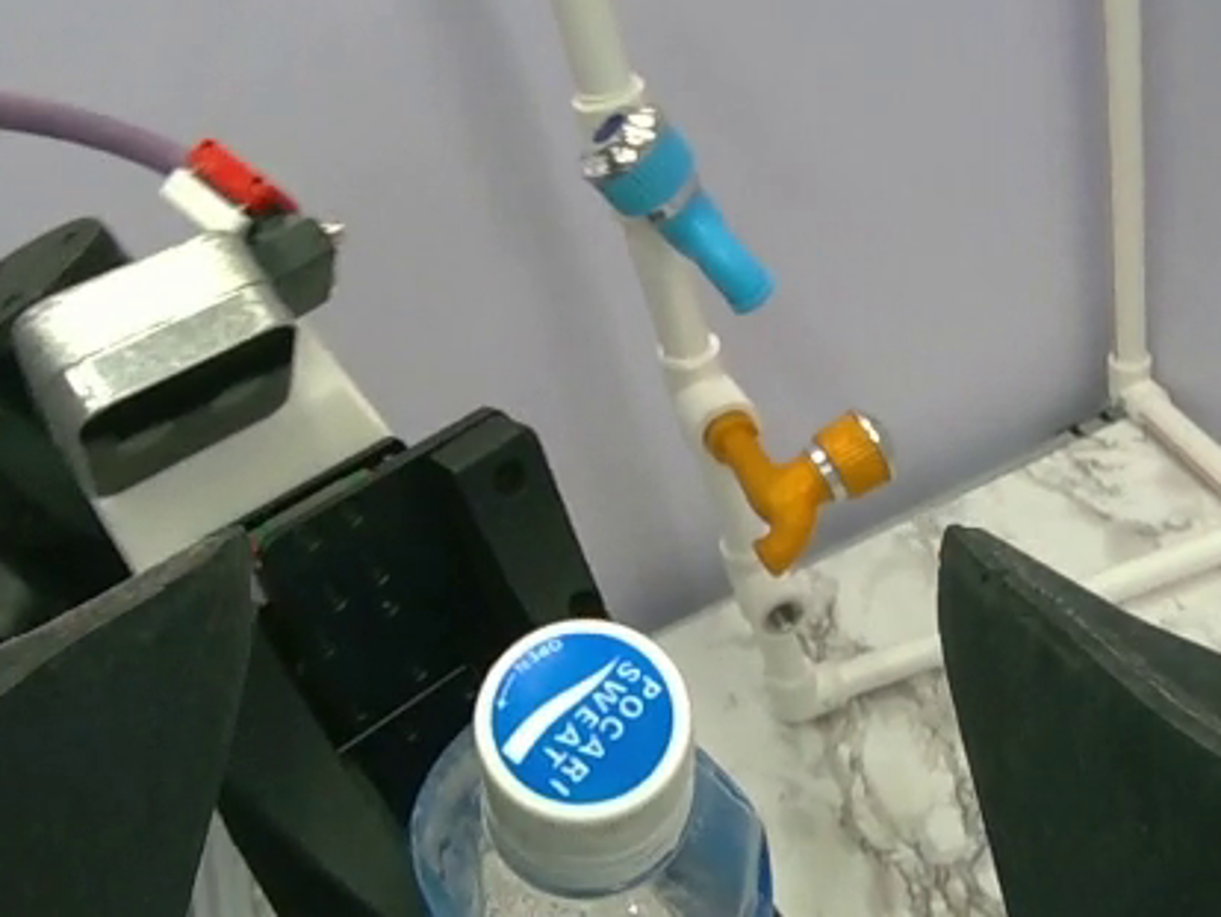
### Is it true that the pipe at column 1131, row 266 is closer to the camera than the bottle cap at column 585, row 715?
no

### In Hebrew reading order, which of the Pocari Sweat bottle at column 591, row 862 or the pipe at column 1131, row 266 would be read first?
the pipe

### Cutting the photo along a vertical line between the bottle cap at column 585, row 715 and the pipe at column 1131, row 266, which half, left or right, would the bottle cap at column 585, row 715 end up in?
left

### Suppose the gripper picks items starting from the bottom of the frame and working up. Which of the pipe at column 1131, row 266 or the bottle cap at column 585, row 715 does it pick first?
the bottle cap

